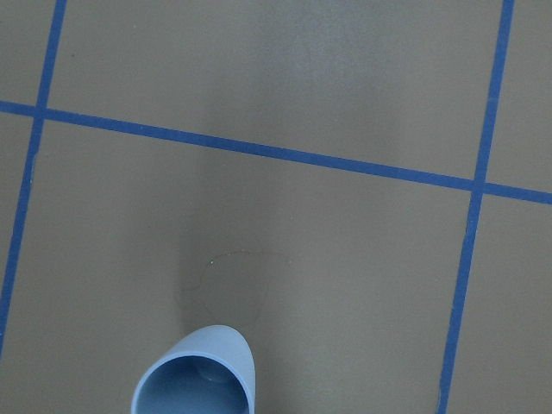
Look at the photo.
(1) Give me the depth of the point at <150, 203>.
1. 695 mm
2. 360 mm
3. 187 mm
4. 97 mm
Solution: 2.
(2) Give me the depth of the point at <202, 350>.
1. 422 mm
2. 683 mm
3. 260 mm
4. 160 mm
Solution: 3.
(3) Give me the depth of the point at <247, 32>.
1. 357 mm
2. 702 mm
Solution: 1.
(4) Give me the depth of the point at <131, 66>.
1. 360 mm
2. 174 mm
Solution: 1.
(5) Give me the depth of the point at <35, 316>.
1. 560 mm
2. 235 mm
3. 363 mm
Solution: 3.
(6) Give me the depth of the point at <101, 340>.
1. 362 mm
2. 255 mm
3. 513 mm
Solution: 1.
